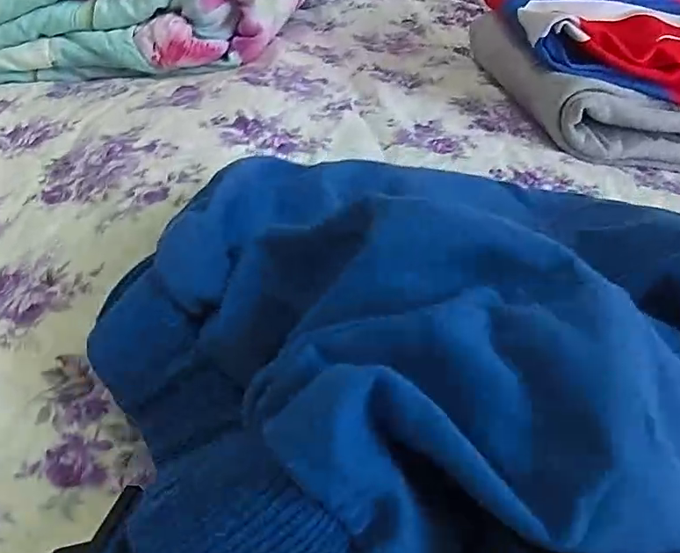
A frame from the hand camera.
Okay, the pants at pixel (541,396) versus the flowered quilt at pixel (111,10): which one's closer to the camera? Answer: the pants
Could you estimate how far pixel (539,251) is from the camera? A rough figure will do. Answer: approx. 12 cm
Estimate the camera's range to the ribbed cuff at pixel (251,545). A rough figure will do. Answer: approx. 8 cm
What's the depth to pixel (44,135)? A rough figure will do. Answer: approx. 29 cm
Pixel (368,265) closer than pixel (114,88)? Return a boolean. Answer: true
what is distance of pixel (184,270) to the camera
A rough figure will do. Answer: approx. 14 cm
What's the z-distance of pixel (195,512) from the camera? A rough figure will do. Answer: approx. 8 cm
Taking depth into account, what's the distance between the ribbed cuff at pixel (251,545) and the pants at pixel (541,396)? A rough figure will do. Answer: approx. 6 cm
